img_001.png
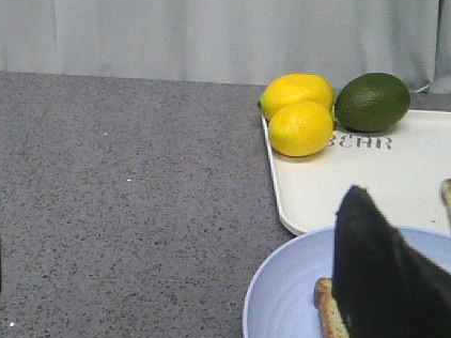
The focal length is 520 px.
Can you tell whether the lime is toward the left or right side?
Right.
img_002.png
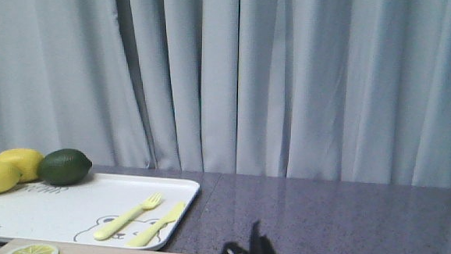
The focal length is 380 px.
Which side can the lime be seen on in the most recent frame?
Left.
